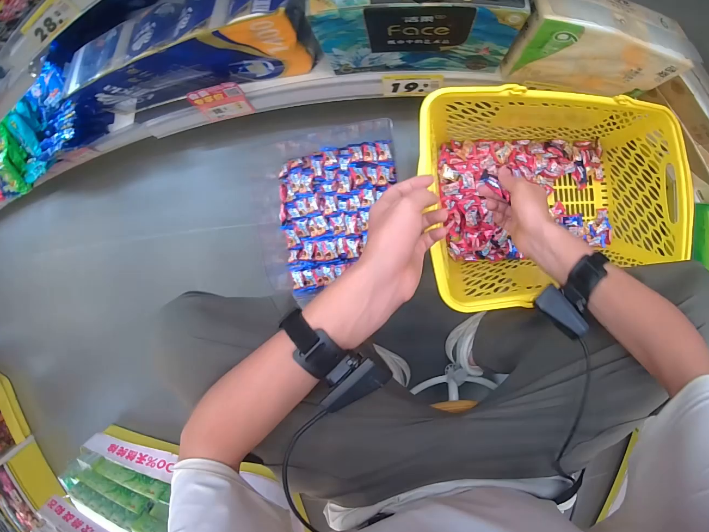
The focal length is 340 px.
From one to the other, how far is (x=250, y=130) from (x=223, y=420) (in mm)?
584

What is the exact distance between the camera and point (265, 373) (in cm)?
27.0

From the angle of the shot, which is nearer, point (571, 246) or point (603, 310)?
point (603, 310)

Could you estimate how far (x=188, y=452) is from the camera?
0.816 ft

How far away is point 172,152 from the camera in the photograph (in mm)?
703

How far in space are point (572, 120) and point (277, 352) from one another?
59.4 centimetres

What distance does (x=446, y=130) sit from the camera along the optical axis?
1.705 feet

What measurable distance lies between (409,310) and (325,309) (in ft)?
1.405

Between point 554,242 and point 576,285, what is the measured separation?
0.056 meters

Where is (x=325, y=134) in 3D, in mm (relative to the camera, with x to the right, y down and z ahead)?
(-60, -246, 598)

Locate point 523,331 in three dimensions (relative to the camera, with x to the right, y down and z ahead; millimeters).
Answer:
(246, 96, 442)

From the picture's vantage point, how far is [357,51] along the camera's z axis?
41.5 centimetres

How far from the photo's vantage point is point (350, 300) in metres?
0.276

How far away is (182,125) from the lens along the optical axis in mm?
600

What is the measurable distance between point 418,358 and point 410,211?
0.467m

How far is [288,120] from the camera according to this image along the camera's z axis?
631 mm

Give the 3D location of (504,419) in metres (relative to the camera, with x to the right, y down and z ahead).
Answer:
(0.174, 0.183, 0.339)

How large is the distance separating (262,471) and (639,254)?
0.719 metres

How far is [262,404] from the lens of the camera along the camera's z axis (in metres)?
0.269
